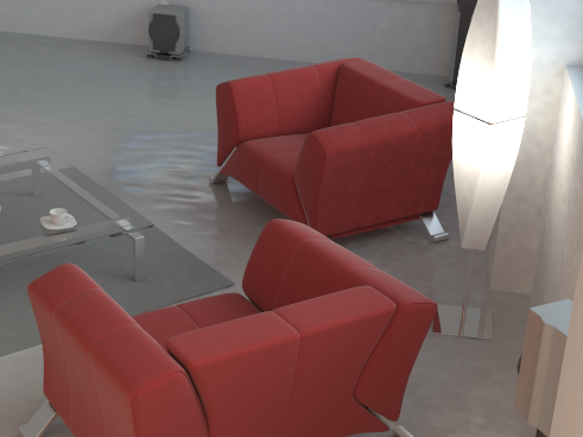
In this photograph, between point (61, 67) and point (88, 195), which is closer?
point (88, 195)

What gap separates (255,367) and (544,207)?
2.16 m

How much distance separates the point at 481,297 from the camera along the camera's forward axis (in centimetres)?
518

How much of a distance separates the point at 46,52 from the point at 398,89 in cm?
380

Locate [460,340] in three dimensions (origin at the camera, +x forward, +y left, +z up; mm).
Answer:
(4804, -775, -560)

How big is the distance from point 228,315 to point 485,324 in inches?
55.1

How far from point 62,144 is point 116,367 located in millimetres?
3763

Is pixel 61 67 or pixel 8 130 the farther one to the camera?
pixel 61 67

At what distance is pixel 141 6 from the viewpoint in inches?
346

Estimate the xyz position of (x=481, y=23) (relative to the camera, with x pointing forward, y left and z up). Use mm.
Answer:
(4323, -790, 814)

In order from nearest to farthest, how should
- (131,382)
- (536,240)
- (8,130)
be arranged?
1. (131,382)
2. (536,240)
3. (8,130)

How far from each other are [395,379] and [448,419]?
0.55 m

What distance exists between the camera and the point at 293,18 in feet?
28.3

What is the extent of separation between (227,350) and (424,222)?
2.66 metres

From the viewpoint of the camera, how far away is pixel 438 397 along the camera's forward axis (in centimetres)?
438

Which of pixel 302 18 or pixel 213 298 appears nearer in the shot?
pixel 213 298

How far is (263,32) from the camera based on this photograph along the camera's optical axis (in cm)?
872

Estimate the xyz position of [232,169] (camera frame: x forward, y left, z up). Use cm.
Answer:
(599, 33, 28)

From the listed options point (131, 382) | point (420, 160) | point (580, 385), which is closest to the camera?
point (580, 385)

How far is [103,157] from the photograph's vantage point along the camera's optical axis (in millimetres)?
6621

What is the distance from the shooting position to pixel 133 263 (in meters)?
5.15

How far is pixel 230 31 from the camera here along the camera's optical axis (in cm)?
875

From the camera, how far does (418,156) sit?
553 centimetres
